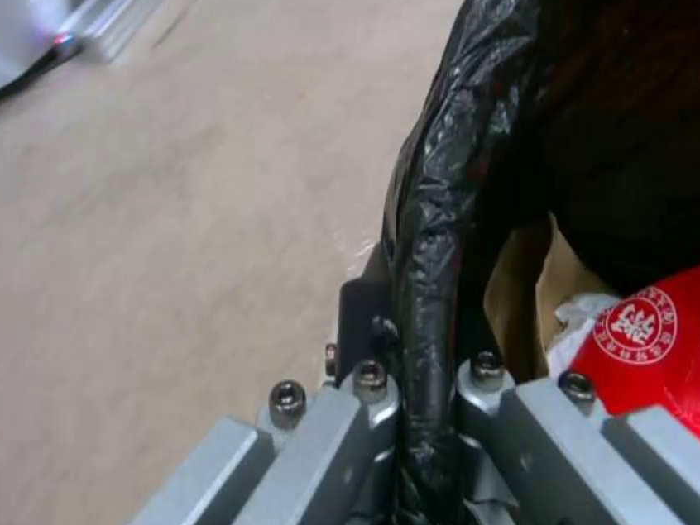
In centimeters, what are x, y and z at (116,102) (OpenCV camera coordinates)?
(-46.6, -23.8, 80.0)

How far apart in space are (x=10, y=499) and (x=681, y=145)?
64.3 cm

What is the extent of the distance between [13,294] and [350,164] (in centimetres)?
52.4

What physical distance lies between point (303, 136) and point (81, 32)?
583mm

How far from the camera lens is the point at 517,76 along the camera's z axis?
144 mm

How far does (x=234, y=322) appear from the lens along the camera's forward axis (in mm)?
514

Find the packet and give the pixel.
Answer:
(678, 349)

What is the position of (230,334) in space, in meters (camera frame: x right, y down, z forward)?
(-0.151, 0.068, 0.506)

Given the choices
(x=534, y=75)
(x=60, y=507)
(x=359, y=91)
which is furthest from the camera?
(x=359, y=91)

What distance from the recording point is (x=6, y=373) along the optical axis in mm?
521

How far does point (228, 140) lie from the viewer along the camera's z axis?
2.285 feet

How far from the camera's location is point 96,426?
0.468 metres

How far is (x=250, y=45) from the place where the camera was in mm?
842

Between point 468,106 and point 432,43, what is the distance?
2.267 feet

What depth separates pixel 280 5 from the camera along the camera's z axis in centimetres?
91.1

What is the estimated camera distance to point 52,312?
561mm

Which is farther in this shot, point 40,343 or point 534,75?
point 40,343

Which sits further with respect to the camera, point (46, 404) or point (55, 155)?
point (55, 155)
